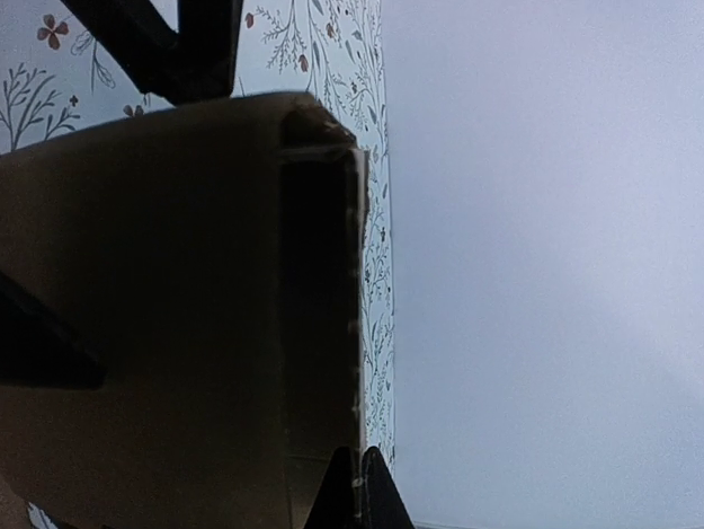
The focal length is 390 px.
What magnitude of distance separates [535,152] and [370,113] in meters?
0.215

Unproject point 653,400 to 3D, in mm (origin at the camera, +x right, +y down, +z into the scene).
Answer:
(452, 205, 427)

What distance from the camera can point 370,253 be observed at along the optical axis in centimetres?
44.0

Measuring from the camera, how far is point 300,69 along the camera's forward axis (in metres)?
0.274

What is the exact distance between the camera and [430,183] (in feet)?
1.614

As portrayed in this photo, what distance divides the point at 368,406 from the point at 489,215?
0.288 m

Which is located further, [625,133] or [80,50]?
[625,133]

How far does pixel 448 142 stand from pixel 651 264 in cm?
32.3

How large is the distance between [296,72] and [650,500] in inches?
32.27

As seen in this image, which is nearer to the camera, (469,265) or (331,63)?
(331,63)

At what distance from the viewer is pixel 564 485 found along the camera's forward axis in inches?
19.68

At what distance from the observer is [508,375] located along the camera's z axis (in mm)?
504

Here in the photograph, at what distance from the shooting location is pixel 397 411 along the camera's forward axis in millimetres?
577

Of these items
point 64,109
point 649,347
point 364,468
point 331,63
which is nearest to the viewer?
point 364,468

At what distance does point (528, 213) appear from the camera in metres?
0.456

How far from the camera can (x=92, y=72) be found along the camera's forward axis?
0.118m

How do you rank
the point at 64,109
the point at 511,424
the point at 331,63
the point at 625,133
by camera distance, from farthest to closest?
the point at 511,424, the point at 625,133, the point at 331,63, the point at 64,109

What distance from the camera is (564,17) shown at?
378mm

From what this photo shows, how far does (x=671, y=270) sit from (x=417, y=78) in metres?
0.435

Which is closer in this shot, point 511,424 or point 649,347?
point 649,347

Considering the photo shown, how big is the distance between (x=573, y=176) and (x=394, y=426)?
18.05 inches

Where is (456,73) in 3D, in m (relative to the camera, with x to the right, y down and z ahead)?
(0.137, -0.249, 0.449)

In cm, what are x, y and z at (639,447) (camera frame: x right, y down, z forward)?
(45.7, 29.1, 44.4)
